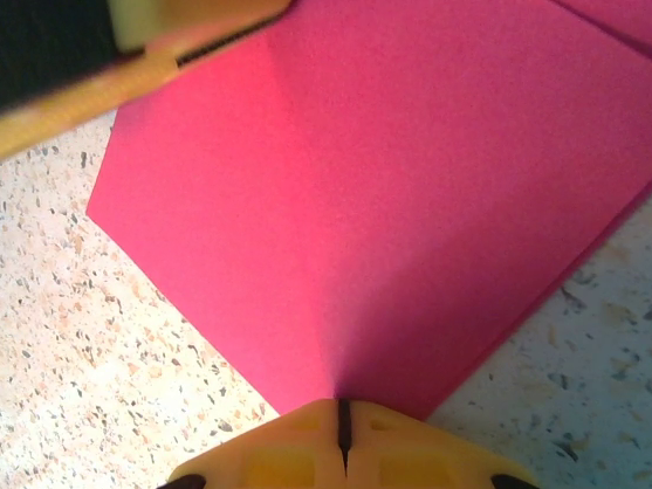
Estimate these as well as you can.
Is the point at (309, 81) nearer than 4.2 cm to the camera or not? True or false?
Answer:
false
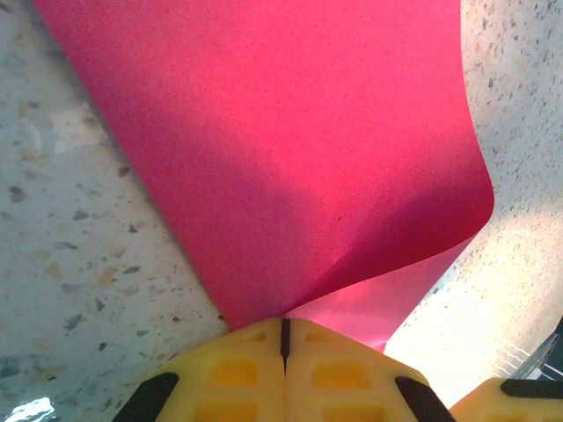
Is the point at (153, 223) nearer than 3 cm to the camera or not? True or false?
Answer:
false
